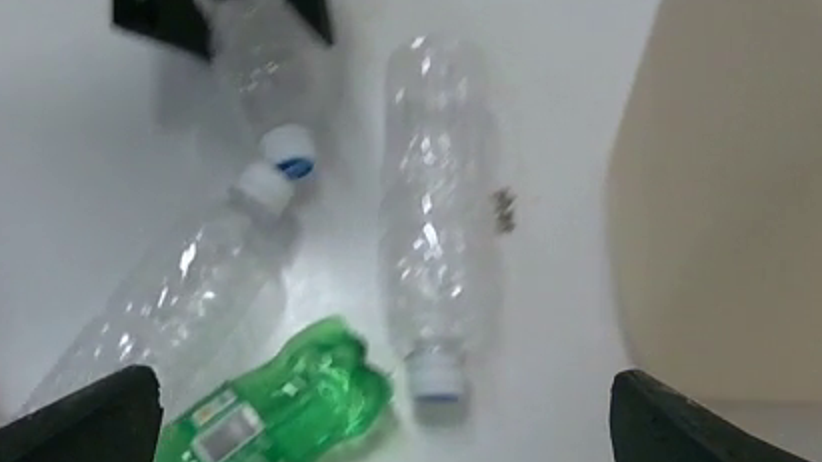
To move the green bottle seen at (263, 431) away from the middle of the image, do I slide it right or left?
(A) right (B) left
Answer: B
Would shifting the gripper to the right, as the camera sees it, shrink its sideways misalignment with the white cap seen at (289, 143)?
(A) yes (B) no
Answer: B
